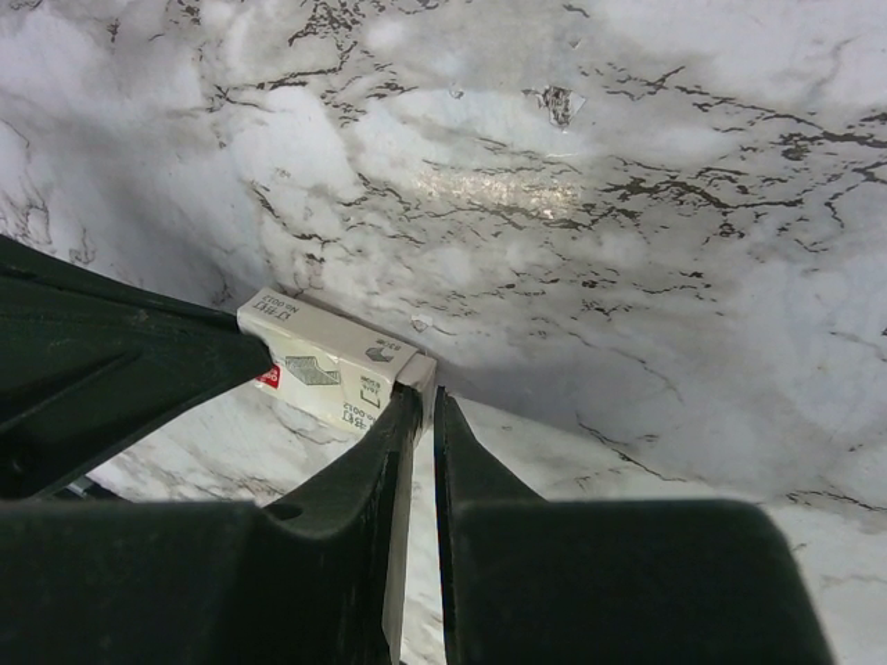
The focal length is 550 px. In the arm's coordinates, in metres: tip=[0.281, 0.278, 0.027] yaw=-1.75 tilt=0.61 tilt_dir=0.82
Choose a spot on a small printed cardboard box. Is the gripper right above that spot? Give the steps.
Small printed cardboard box: pixel (337, 370)
Spot straight below the gripper: (438, 393)
Gap right in the picture: about -0.027 m
Gap up in the picture: about 0.004 m
Picture right, in the arm's axes = (cos(yaw), sin(yaw)) = (cos(-1.75), sin(-1.75)) = (-0.178, -0.984)
Picture up, in the arm's axes = (-sin(yaw), cos(yaw)) = (0.984, -0.178)
Move = gap right * picture right + gap up * picture up = -0.027 * (-0.178, -0.984) + 0.004 * (0.984, -0.178) = (0.009, 0.026) m
Target = tip + move = (0.281, 0.278) + (0.009, 0.026) = (0.290, 0.304) m
Distance to move = sqrt(0.009^2 + 0.026^2) = 0.028 m
Lined up (within 0.02 m)? 0.028 >= 0.02, so no
